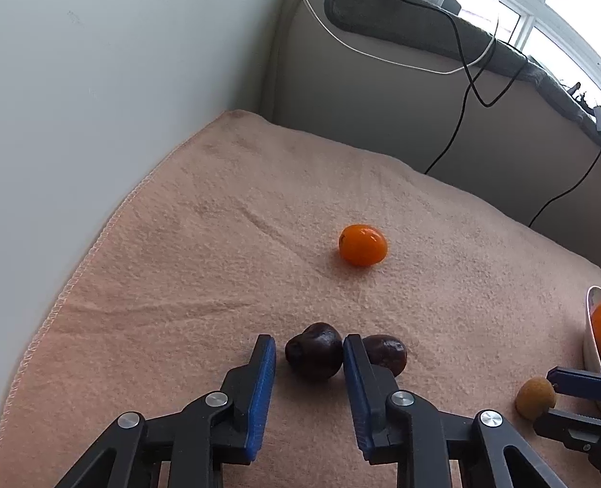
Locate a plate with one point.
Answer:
(591,332)

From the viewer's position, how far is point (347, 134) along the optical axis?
0.406 m

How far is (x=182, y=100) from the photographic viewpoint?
17.8cm

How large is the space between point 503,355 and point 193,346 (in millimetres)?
182

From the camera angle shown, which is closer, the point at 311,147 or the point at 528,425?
the point at 528,425

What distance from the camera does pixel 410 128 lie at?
37.7cm

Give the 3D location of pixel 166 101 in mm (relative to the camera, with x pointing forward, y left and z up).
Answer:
(158, 85, 92)

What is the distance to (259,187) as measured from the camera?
7.79 inches

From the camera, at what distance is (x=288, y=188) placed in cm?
20.6

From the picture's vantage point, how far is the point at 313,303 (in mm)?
145

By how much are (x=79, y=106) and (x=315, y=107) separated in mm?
353

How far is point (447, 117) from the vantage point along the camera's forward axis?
35.2cm

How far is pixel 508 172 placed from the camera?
0.375 m

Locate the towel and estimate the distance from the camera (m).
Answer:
(200,236), 0.156 m

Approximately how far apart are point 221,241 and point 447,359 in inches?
5.52

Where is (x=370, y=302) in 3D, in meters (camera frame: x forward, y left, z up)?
(0.155, -0.038, -0.031)

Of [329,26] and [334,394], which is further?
[329,26]

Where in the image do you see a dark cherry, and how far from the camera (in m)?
(314,350), 0.112 m

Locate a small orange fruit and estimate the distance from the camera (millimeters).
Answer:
(362,244), 162 millimeters

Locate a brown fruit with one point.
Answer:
(534, 397)

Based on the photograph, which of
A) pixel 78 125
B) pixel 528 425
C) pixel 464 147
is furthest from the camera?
pixel 464 147
